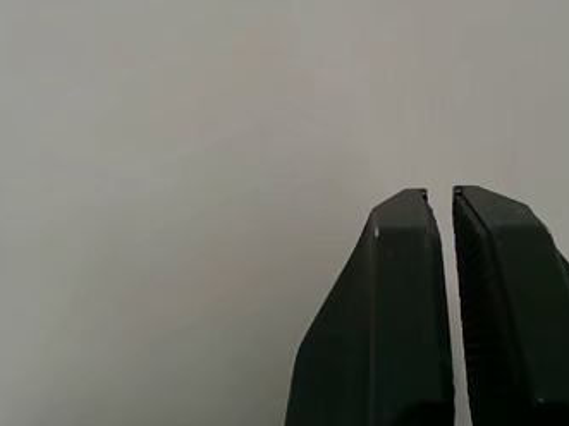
| the surface at column 545, row 267 / the surface at column 408, row 246 distance | 15 mm |
| the surface at column 305, row 409 / the surface at column 385, row 253 distance | 19 mm |
| the surface at column 415, row 301 / the surface at column 499, row 261 distance | 11 mm |
